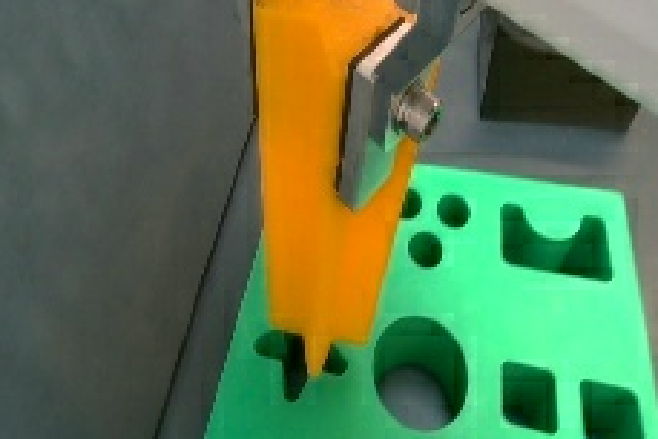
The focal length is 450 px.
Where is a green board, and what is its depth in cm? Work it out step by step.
Location: (515, 302)
Opposite edges: (222, 377), (650, 377)
Apparent size = 650 − 222 = 428 px
Physical size ≈ 23.2 cm
Distance = focal length × physical size / apparent size = 450 × 23.2 / 428 = 24.4 cm
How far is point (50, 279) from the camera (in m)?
0.28
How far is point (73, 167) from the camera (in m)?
0.31
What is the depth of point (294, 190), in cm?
15.9
